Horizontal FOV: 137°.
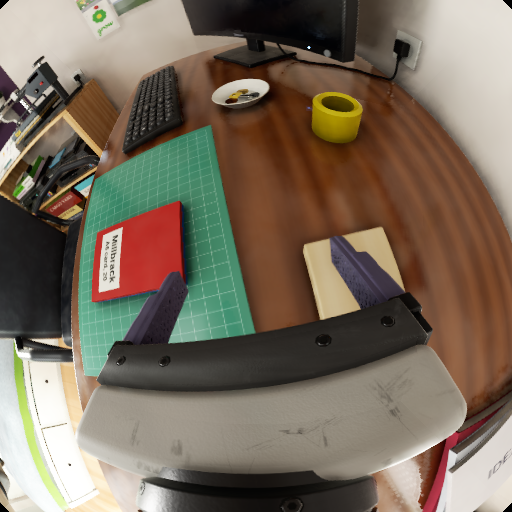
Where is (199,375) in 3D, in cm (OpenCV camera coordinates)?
(-1.6, 3.4, 5.3)

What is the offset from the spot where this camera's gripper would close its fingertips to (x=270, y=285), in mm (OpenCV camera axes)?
(16, 22, 61)

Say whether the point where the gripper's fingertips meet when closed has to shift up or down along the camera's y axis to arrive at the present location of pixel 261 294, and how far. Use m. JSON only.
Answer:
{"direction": "down", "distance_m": 0.031}

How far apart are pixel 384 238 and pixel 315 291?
0.092 meters

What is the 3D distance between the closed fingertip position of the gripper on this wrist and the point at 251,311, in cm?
7.2

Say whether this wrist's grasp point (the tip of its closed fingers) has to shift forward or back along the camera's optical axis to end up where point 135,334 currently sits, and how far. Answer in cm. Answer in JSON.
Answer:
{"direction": "back", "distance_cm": 5.9}

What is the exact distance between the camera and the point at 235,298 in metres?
0.211

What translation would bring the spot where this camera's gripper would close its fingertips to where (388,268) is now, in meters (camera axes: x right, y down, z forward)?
(0.130, 0.005, 0.029)

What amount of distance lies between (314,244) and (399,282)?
0.310 feet

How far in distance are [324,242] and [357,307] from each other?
70 mm

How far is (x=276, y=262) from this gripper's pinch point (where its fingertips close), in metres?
0.071

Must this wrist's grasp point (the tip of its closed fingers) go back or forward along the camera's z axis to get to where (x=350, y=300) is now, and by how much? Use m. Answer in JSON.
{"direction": "forward", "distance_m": 0.026}

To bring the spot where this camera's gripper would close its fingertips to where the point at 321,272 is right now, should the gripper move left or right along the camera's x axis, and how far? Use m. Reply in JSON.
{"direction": "right", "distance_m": 0.061}

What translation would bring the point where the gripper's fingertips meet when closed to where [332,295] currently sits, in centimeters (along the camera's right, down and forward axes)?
(7.0, 2.8, 3.0)

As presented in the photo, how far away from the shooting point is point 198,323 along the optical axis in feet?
0.681

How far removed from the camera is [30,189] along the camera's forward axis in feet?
2.713

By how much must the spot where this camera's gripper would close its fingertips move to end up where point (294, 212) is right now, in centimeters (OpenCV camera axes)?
(4.4, -5.7, 8.4)

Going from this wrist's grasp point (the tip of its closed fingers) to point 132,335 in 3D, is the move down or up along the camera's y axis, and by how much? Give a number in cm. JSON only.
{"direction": "down", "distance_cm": 3.4}

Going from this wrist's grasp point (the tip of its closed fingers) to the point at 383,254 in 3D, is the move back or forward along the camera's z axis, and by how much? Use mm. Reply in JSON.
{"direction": "forward", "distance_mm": 34}

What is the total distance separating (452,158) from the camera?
23.1 centimetres
